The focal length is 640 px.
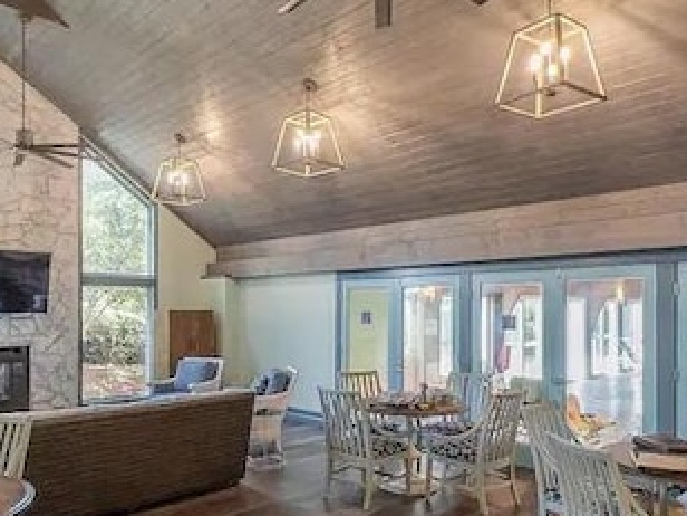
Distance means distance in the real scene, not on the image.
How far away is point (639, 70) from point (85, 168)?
276 inches

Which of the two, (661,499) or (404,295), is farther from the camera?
(404,295)

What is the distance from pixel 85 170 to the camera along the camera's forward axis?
8.69 m

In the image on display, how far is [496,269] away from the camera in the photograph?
22.9ft

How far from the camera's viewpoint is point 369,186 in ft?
23.1

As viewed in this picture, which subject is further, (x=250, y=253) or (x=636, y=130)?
(x=250, y=253)

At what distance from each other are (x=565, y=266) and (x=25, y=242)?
21.1 feet

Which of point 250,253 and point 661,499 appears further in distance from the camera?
point 250,253

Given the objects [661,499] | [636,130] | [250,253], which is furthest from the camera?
[250,253]

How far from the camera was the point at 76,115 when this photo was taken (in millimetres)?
8217

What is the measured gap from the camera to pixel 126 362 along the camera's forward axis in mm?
9054

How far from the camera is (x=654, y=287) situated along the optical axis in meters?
5.83

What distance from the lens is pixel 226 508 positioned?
497 centimetres

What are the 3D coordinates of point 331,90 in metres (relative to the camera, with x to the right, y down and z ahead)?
(-0.13, -1.50, 5.77)

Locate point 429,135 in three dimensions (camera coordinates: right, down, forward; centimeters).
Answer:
(75, -110, 584)

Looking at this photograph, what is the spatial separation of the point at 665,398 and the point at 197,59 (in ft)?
17.2

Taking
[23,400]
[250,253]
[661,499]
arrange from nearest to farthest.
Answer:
[661,499] → [23,400] → [250,253]

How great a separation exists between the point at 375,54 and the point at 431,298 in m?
3.48

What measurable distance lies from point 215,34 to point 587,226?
12.3ft

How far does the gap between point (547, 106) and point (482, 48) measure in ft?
2.10

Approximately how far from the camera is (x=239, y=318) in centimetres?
1013

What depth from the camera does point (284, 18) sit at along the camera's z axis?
5.11 m

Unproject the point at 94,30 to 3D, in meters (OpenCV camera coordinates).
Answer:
(-2.57, -2.34, 6.47)
